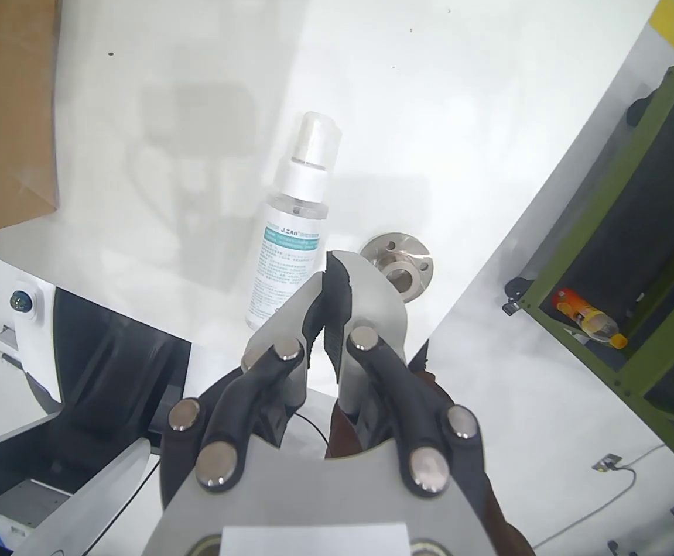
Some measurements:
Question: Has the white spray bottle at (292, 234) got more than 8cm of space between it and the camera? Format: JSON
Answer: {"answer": true}

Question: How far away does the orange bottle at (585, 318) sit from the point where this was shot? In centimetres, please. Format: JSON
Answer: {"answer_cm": 69.0}

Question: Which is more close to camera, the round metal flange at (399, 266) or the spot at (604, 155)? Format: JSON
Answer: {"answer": "round metal flange at (399, 266)"}

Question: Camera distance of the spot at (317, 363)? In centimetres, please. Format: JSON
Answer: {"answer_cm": 25.9}

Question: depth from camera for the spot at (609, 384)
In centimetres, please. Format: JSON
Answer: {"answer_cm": 52.0}

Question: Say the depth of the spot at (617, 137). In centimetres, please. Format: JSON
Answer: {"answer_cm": 72.7}

